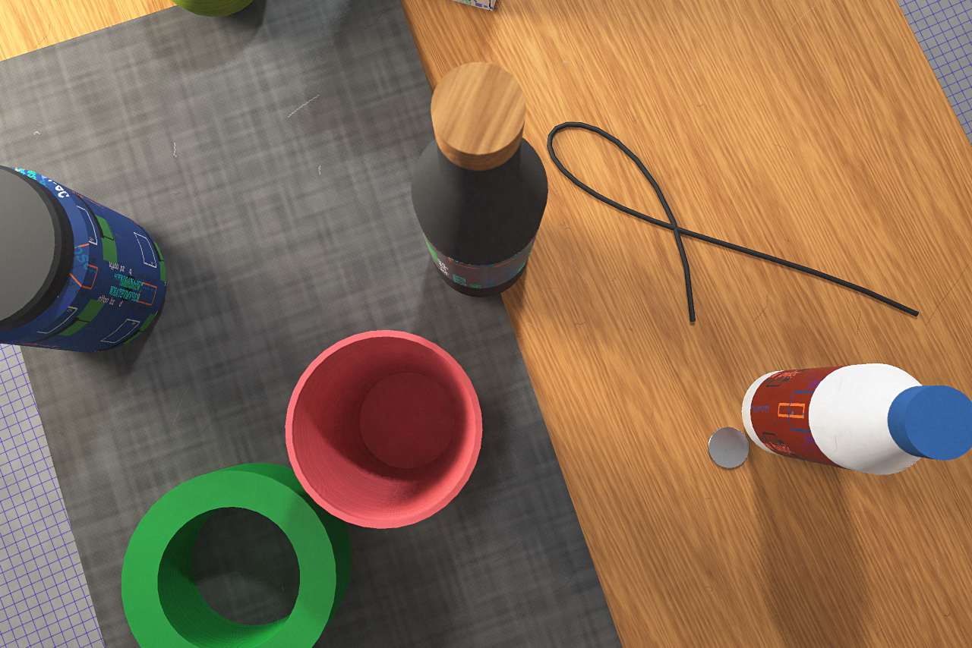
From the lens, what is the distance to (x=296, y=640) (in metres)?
0.40

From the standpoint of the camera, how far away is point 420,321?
0.46 meters

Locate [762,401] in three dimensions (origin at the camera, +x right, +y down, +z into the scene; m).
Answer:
(0.158, 0.044, 0.429)

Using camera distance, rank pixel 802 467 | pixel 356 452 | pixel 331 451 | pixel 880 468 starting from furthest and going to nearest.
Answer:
pixel 802 467 → pixel 356 452 → pixel 331 451 → pixel 880 468

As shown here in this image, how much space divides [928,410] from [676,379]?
171mm

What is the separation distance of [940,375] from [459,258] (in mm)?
323

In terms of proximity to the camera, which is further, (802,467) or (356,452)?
(802,467)

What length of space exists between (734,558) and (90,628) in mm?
1222

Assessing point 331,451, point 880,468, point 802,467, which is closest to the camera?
point 880,468

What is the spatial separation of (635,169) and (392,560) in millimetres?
283

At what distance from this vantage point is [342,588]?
422 millimetres

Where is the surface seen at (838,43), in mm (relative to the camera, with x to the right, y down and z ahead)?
(227, -180, 482)

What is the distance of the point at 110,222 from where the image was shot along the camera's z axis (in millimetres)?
402

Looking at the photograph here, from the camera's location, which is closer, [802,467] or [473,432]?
[473,432]

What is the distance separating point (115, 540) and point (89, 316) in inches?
5.81

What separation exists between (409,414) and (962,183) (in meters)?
0.38

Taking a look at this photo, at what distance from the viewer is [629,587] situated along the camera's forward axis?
0.45 m

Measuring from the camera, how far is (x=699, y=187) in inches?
18.60

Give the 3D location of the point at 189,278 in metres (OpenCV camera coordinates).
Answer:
(-0.183, -0.028, 0.463)

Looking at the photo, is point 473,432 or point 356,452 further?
point 356,452

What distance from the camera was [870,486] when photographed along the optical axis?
0.46 m

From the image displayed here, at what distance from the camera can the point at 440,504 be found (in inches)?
13.43

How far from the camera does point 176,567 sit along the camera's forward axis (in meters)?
0.42
